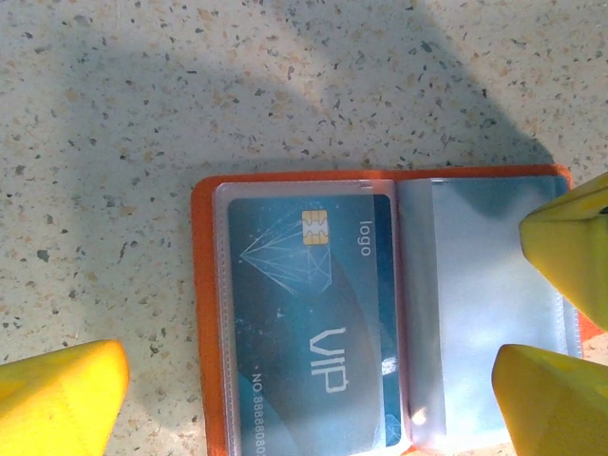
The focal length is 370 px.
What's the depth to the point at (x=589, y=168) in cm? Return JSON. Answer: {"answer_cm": 15.2}
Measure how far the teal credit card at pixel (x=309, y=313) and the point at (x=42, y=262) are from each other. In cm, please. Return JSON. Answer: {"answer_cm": 8.9}
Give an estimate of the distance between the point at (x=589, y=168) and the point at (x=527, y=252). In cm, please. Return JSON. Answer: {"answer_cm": 5.5}
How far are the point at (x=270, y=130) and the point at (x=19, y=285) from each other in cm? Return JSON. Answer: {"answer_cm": 9.8}
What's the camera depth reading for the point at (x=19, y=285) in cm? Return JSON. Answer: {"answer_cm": 11.9}
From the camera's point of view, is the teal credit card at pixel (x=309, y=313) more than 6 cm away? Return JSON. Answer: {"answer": true}
